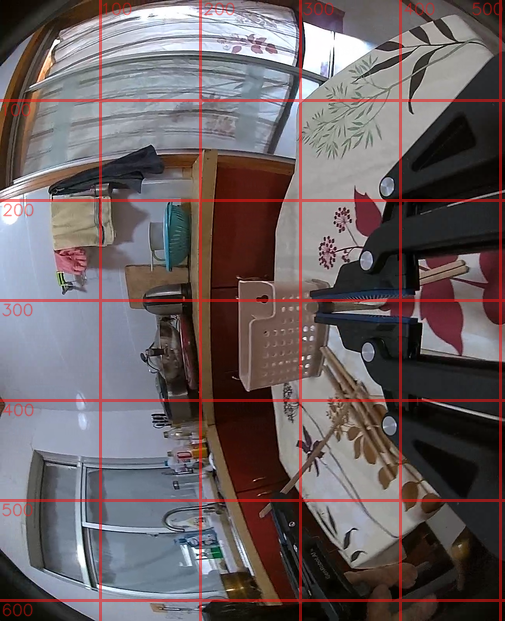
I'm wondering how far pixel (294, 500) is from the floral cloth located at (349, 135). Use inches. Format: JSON {"estimate_in": 45.0}
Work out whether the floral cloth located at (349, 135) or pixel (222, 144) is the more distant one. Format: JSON {"estimate": "pixel (222, 144)"}
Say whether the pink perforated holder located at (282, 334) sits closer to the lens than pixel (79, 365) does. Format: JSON {"estimate": true}
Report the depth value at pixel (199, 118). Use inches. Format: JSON {"estimate_in": 38.2}
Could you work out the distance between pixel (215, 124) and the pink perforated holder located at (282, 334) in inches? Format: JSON {"estimate_in": 50.2}
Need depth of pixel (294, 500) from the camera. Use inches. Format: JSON {"estimate_in": 28.5}
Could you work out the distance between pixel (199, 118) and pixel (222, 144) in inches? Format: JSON {"estimate_in": 8.6}
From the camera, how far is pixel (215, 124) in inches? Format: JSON {"estimate_in": 40.0}
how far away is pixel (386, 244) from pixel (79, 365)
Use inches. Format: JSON {"estimate_in": 71.6}
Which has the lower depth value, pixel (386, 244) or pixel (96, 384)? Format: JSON {"estimate": "pixel (386, 244)"}
